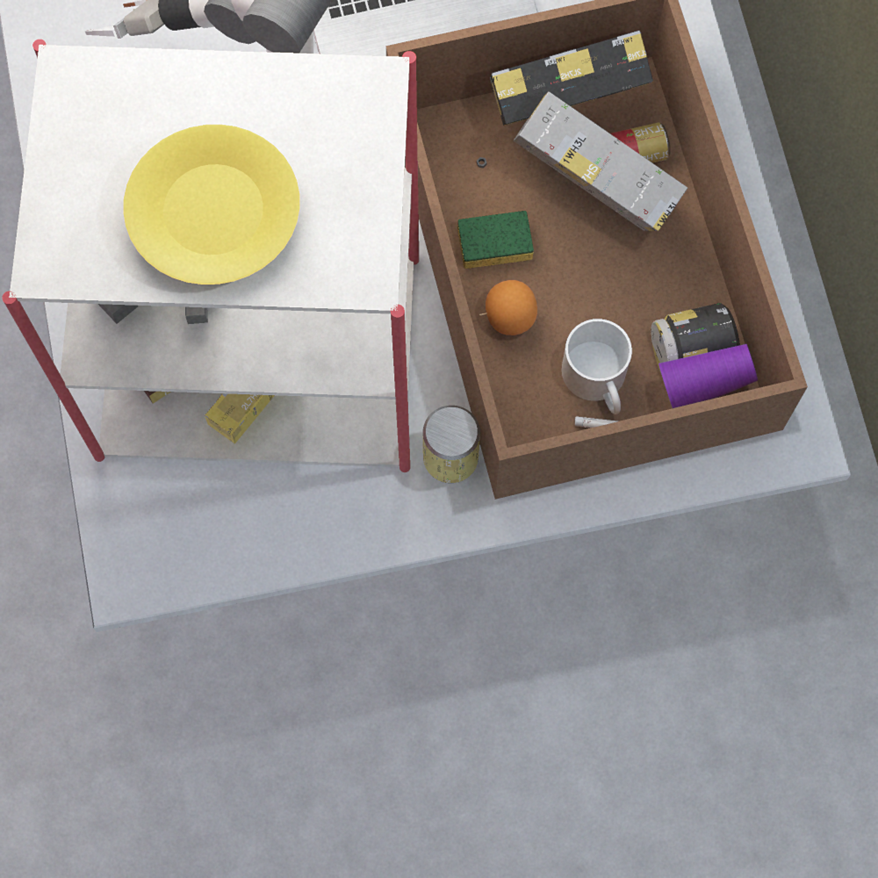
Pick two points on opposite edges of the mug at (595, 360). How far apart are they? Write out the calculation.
Actual size ≈ 10.9 cm
Edges: (588, 400), (604, 319)
Size in the image = √((604 - 588)² + (400 - 319)²) = 83 px
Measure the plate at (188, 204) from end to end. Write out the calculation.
Actual size ≈ 18.5 cm
Edges: (124, 204), (298, 204)
Size in the image = 298 - 124 = 174 px
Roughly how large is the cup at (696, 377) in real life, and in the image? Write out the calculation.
Actual size ≈ 11.4 cm
Edges: (665, 385), (752, 365)
Size in the image = √((752 - 665)² + (385 - 365)²) = 89 px
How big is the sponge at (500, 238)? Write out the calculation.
Actual size ≈ 9.8 cm
Edges: (460, 244), (530, 234)
Size in the image = √((530 - 460)² + (244 - 234)²) = 71 px
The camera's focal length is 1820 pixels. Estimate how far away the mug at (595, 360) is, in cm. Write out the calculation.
Distance from the camera = focal length · actual size / size in the image = 1820 · 10.9 / 83 = 239.0 cm
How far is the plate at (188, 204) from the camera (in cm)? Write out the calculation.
Distance from the camera = focal length · actual size / size in the image = 1820 · 18.5 / 174 = 193.5 cm
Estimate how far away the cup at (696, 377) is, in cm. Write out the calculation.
Distance from the camera = focal length · actual size / size in the image = 1820 · 11.4 / 89 = 233.1 cm
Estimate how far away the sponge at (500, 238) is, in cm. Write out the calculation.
Distance from the camera = focal length · actual size / size in the image = 1820 · 9.8 / 71 = 251.2 cm
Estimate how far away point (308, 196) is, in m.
1.95
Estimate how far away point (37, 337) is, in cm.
201.7
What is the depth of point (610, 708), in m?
2.96
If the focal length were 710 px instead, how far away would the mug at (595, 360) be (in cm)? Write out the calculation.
Distance from the camera = focal length · actual size / size in the image = 710 · 10.9 / 83 = 93.2 cm
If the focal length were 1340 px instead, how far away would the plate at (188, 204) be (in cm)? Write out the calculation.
Distance from the camera = focal length · actual size / size in the image = 1340 · 18.5 / 174 = 142.5 cm
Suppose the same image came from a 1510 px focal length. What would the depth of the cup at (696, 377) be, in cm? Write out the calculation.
Distance from the camera = focal length · actual size / size in the image = 1510 · 11.4 / 89 = 193.4 cm
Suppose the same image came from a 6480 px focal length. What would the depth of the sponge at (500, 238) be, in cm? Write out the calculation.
Distance from the camera = focal length · actual size / size in the image = 6480 · 9.8 / 71 = 894.4 cm
